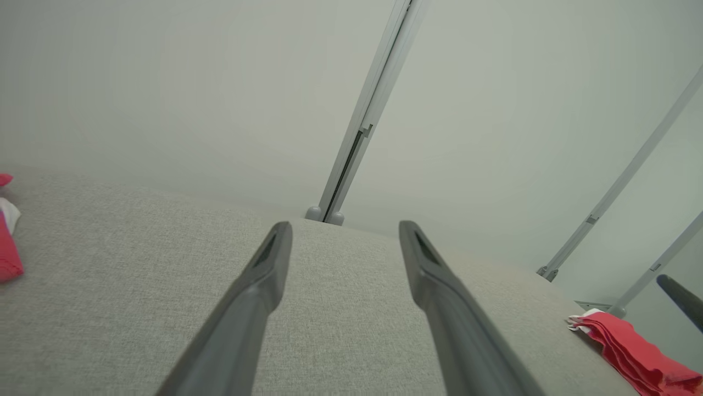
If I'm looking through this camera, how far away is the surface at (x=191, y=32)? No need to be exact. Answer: 50 cm or so.
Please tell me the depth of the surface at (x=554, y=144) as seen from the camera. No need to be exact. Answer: Roughly 84 cm.
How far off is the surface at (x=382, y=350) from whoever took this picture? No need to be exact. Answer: That's 24 cm.
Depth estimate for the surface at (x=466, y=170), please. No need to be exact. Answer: Estimated at 81 cm.
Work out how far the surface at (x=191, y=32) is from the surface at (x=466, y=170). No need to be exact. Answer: ~76 cm
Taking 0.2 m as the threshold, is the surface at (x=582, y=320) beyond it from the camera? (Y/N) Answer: Y
